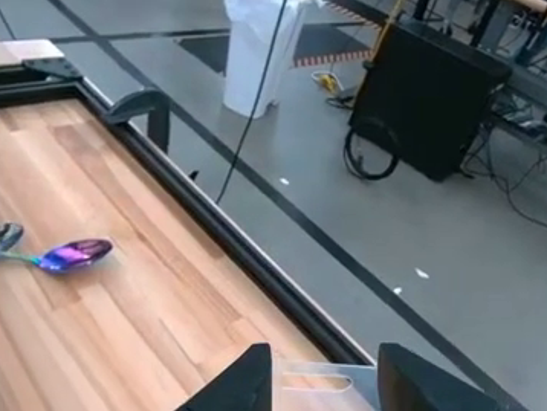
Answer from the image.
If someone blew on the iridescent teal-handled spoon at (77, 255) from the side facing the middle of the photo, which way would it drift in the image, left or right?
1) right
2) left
2
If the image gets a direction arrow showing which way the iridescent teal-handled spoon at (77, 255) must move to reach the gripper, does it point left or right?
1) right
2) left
1
